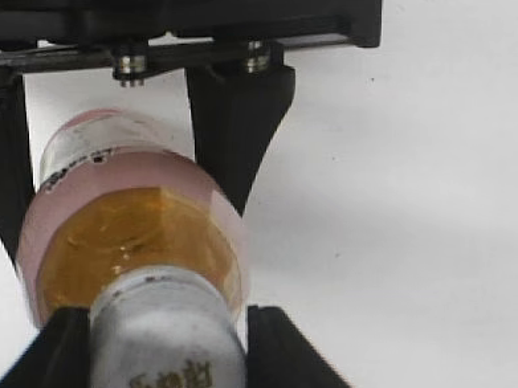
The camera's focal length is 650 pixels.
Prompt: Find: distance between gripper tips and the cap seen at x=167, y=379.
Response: 8 mm

